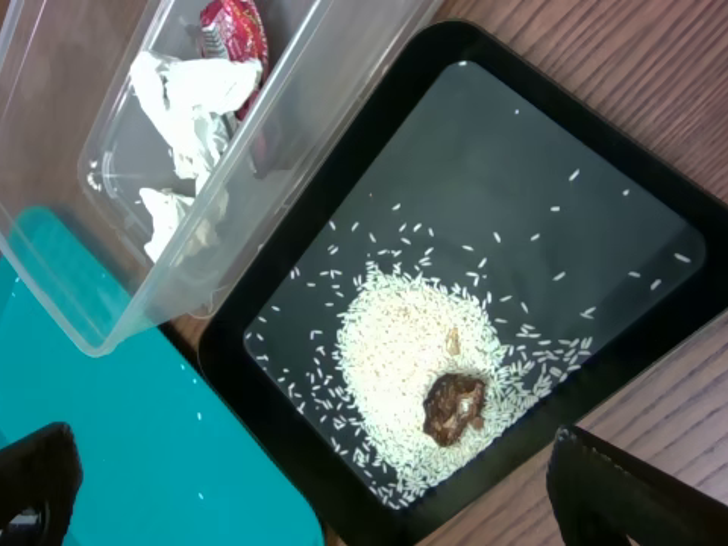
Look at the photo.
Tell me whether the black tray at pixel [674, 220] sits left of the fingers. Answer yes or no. no
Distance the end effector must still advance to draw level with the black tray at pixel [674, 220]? about 15.7 centimeters
